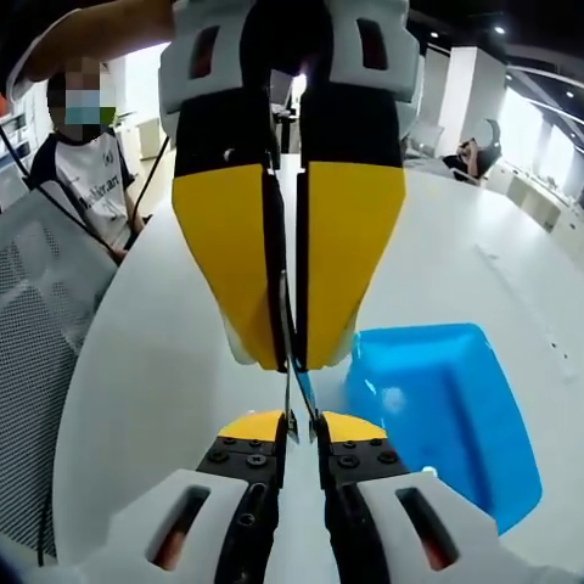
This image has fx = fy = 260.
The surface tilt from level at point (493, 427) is 82°.
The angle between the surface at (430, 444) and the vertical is 90°.
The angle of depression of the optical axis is 45°.
